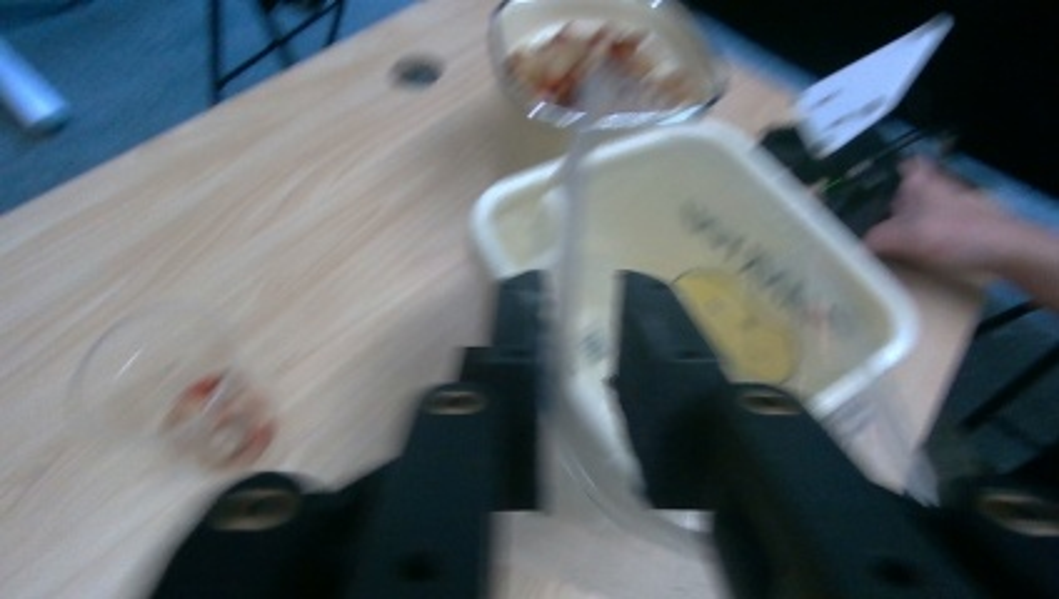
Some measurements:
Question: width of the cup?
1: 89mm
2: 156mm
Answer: 1

